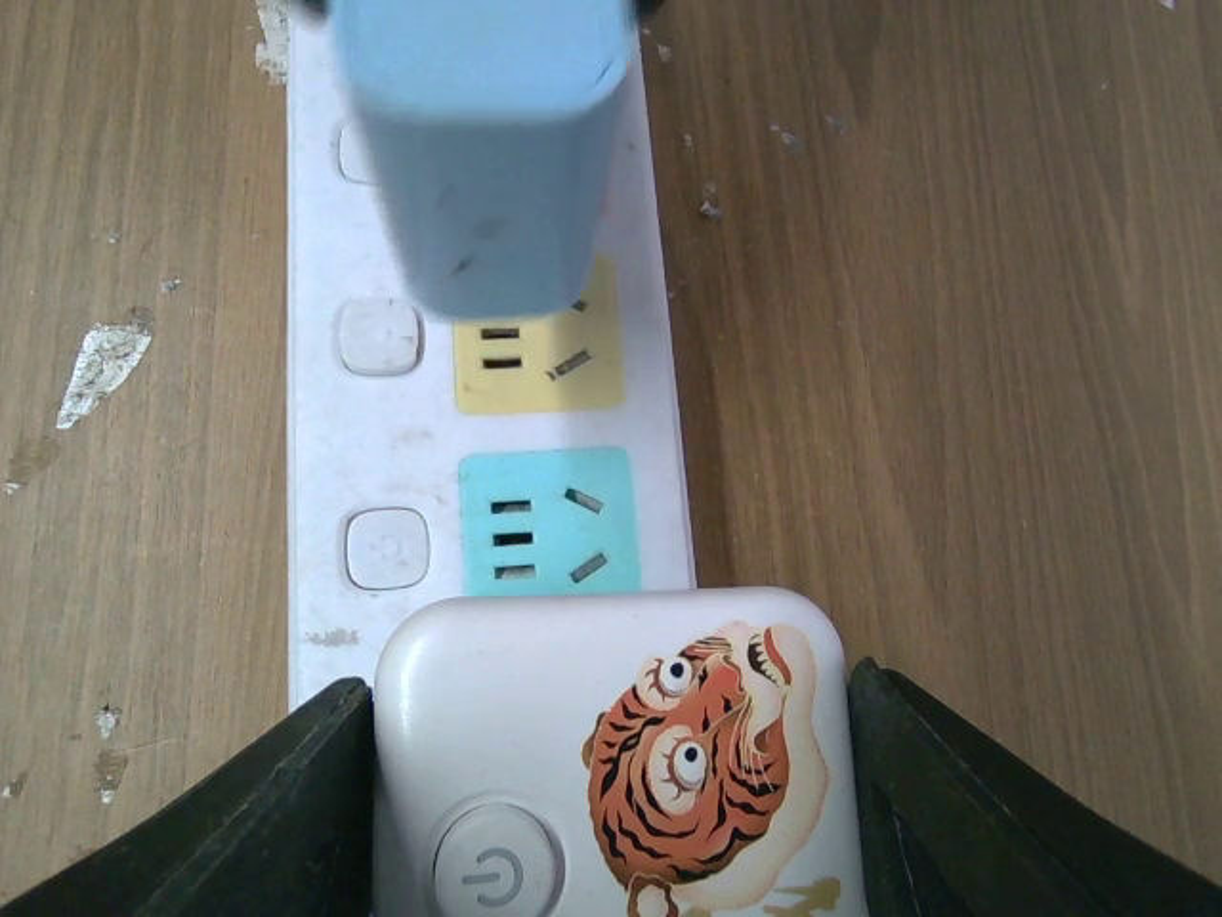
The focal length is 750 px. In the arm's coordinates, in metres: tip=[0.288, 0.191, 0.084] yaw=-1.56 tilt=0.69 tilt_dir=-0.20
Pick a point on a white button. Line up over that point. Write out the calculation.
White button: pixel (493, 868)
Going straight down, the gripper lands at: (617, 718)
Offset right in the image ≈ -0.016 m
Offset up in the image ≈ -0.013 m
Image right, in the arm's axes = (cos(yaw), sin(yaw)) = (cos(-1.56), sin(-1.56)) = (0.011, -1.000)
Image up, in the arm's axes = (-sin(yaw), cos(yaw)) = (1.000, 0.011)
Move = offset right · image right + offset up · image up = -0.016 · (0.011, -1.000) + (-0.013) · (1.000, 0.011) = (-0.013, 0.016) m
Goal = tip + move = (0.288, 0.191) + (-0.013, 0.016) = (0.275, 0.207) m
Distance to move = √((-0.013)² + 0.016²) = 0.021 m
Lined up before moving (within 0.02 m)? 0.021 ≥ 0.02, so no
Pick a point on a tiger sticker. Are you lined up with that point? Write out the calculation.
Tiger sticker: pixel (707, 765)
Going straight down, the gripper lands at: (617, 718)
Offset right in the image ≈ 0.008 m
Offset up in the image ≈ -0.004 m
Image right, in the arm's axes = (cos(yaw), sin(yaw)) = (cos(-1.56), sin(-1.56)) = (0.011, -1.000)
Image up, in the arm's axes = (-sin(yaw), cos(yaw)) = (1.000, 0.011)
Move = offset right · image right + offset up · image up = 0.008 · (0.011, -1.000) + (-0.004) · (1.000, 0.011) = (-0.004, -0.008) m
Goal = tip + move = (0.288, 0.191) + (-0.004, -0.008) = (0.284, 0.183) m
Distance to move = √((-0.004)² + (-0.008)²) = 0.009 m
Lined up (within 0.02 m)? 0.009 < 0.02, so yes
